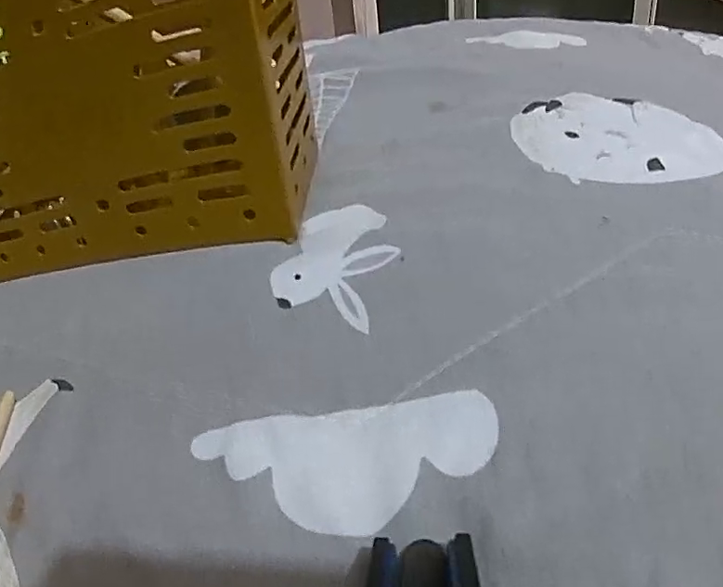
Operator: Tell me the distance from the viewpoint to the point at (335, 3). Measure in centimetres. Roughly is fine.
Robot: 126 centimetres.
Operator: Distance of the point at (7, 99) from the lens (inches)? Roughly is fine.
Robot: 7 inches.
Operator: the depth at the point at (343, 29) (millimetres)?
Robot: 1301 millimetres.
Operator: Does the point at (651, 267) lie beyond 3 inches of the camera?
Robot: Yes.
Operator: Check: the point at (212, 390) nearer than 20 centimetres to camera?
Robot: Yes.
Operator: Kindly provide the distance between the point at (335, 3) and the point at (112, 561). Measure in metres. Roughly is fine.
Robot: 1.37 metres.
